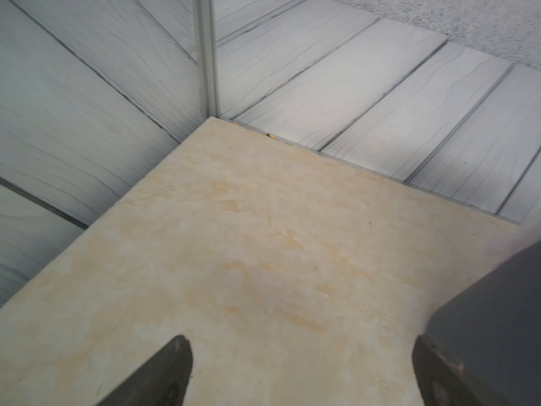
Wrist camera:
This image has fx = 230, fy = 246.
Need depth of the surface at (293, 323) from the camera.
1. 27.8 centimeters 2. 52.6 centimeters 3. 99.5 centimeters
1.
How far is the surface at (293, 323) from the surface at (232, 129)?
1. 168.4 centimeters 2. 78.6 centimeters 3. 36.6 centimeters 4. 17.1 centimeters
3.
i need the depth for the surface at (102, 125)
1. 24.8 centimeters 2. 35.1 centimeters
2.
